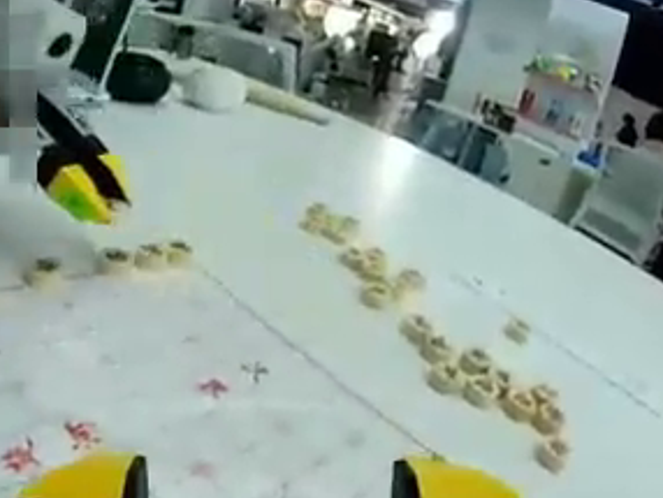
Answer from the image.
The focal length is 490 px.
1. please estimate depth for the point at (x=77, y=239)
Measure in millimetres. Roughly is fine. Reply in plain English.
It's roughly 376 mm from the lens.
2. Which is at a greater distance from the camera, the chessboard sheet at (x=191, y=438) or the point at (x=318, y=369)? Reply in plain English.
My answer is the point at (x=318, y=369).
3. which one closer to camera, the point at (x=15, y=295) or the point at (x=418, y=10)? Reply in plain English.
the point at (x=15, y=295)
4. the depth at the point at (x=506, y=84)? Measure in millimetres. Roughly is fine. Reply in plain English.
Maybe 4412 mm.
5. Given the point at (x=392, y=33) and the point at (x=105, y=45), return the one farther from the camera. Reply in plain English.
That's the point at (x=392, y=33).
